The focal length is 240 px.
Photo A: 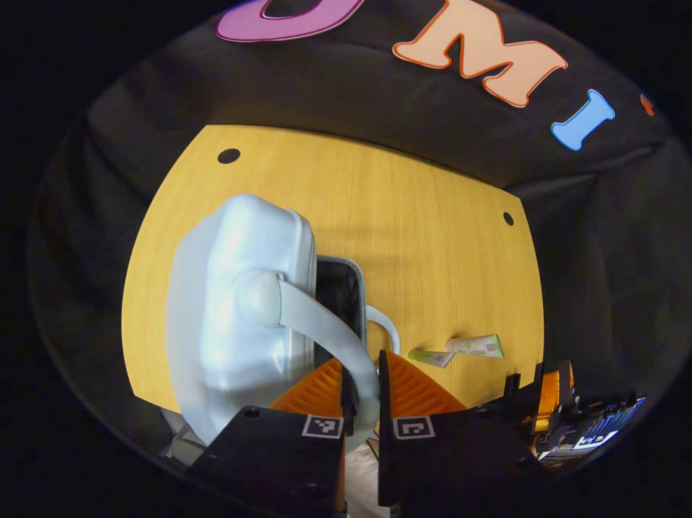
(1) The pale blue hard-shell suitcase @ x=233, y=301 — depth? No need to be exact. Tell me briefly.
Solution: Depth: 5 inches.
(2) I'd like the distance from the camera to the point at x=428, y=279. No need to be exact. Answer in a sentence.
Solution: I'd say 17 inches.
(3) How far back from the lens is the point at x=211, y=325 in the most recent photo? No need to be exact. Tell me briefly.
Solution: Roughly 5 inches from the viewpoint.
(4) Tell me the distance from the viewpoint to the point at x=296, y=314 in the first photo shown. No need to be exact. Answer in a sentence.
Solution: That's 5 inches.
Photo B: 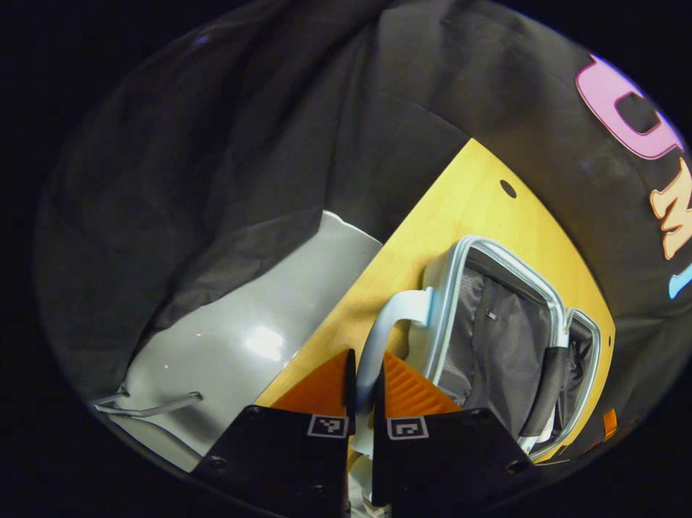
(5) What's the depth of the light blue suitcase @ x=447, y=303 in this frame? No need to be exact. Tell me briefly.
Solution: Around 6 inches.
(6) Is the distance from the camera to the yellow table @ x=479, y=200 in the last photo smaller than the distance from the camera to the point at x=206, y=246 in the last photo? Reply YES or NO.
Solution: YES
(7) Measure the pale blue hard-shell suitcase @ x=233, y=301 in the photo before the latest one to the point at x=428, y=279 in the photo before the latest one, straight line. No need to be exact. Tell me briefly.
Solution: Roughly 15 inches.
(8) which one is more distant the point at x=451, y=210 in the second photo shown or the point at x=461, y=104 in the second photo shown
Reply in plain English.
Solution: Looks like the point at x=461, y=104 in the second photo shown.
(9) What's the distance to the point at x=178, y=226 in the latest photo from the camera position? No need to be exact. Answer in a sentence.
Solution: It's about 18 inches away.
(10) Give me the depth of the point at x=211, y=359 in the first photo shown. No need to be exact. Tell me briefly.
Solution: Maybe 4 inches.
